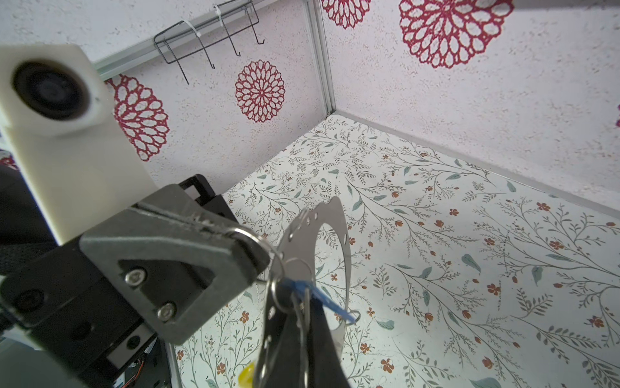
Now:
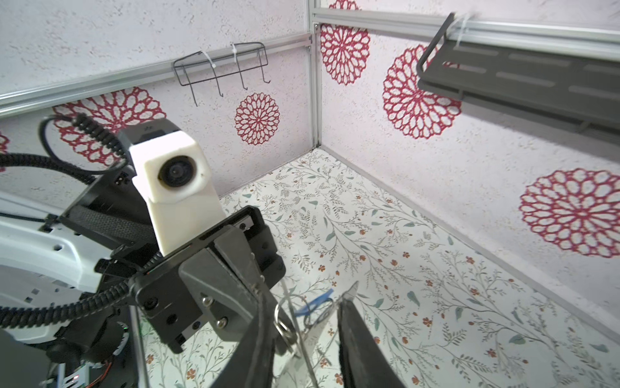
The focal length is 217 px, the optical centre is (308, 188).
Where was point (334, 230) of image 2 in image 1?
[361, 198]
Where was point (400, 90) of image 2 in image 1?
[422, 9]
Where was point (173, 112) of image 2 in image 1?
[169, 98]
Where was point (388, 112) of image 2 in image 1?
[410, 43]
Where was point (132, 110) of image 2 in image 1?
[125, 102]
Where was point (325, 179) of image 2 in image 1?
[344, 145]
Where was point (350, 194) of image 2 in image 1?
[375, 155]
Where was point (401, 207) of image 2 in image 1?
[439, 158]
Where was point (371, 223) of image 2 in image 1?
[404, 182]
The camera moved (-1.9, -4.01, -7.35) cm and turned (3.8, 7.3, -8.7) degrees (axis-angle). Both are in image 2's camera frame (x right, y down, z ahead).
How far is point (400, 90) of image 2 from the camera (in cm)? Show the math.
Same point in image 1: (422, 9)
Lens distortion: small, but non-square pixels can throw off triangulation
Depth ~ 57.5 cm
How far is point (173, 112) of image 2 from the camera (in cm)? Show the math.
Same point in image 1: (169, 98)
Lens distortion: small
With the camera's turn undone = (169, 98) rotated by (-3.8, -7.3, 8.7) degrees = (147, 84)
Disparity in y = 84 - 112 = -28 px
Pixels from centre = 84 - 188 = -104 px
Depth = (focal length * move down - pixels from centre * move ahead) / disparity = (217 * (-4.01) - (-104) * (-7.35)) / (-28) = (-870.17 - 764.4) / (-28) = -1634.57 / (-28) = 58.4 cm
